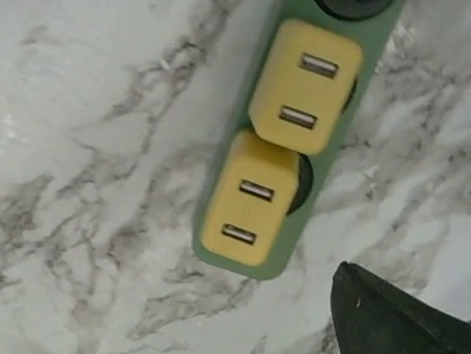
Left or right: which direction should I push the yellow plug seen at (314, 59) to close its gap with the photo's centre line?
Left.
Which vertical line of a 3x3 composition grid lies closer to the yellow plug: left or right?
Right.
